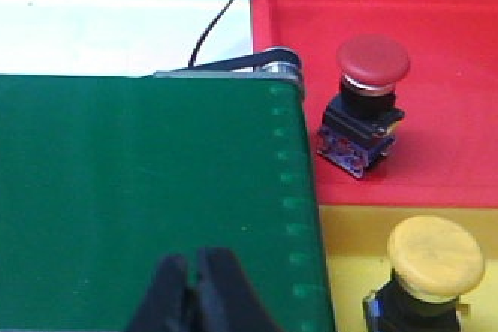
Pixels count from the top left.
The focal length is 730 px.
<question>If the large round red button at (374, 60) is the target, which direction of camera turn would worsen the aim, left or right?</question>
<answer>Left</answer>
<question>To drag the yellow button at (437, 257) away from the centre of the photo, which way should it be pulled, left or right?</question>
<answer>Right</answer>
